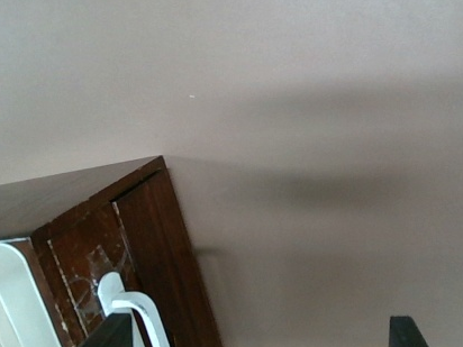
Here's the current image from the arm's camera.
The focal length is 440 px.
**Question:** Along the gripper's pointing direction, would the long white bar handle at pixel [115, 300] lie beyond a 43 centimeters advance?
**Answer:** no

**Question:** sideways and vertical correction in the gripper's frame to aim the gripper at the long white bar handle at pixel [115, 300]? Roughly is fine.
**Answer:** 14 centimeters left / 10 centimeters down

